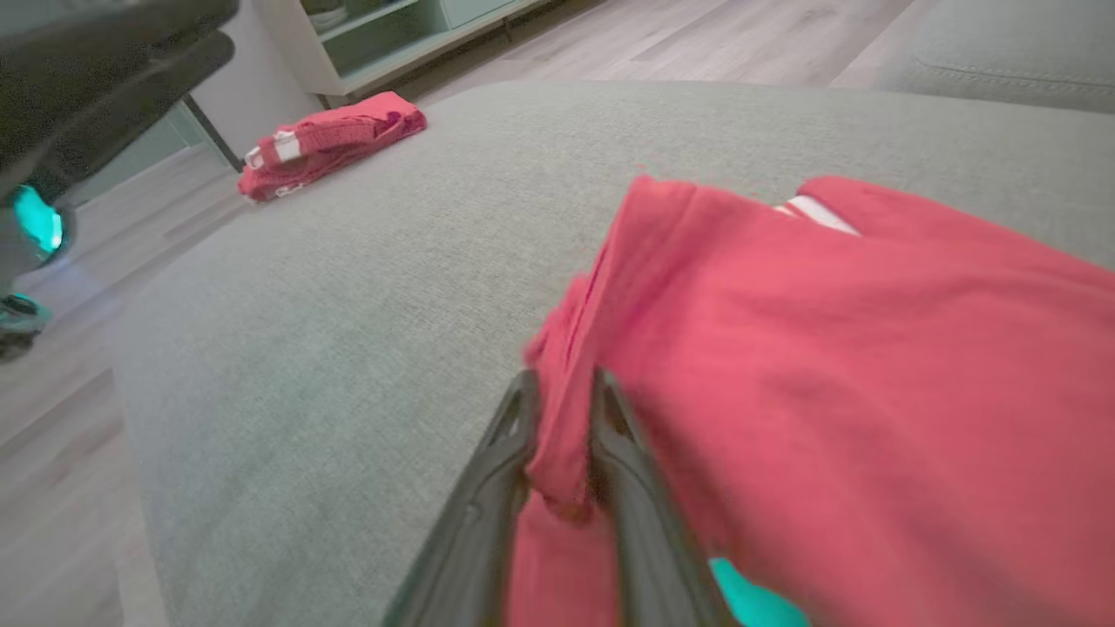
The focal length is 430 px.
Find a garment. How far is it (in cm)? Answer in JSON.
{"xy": [338, 136], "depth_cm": 36.5}
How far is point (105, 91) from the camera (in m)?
0.132
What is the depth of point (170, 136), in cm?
213.3
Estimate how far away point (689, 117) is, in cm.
27.3
